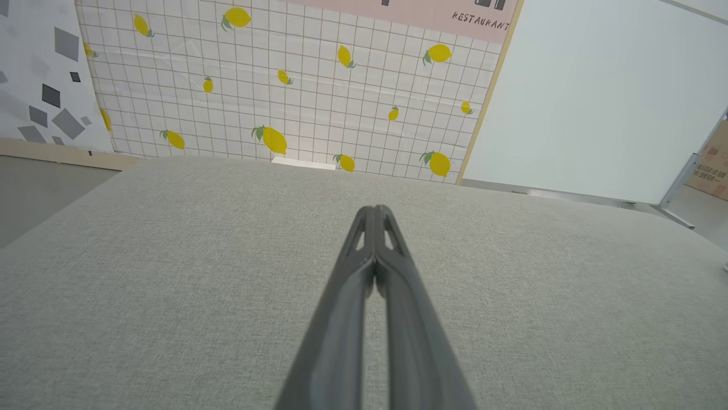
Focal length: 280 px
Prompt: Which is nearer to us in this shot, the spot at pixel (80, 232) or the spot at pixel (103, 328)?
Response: It's the spot at pixel (103, 328).

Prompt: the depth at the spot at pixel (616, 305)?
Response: 28.5 centimetres.

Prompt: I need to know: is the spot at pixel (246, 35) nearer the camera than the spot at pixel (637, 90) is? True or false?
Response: true

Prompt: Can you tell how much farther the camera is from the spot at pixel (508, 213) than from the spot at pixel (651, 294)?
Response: Just about 11.6 centimetres.

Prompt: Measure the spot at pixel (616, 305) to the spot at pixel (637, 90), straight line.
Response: 119.7 centimetres or so.

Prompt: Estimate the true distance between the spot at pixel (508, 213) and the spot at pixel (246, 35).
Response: 82.1 centimetres

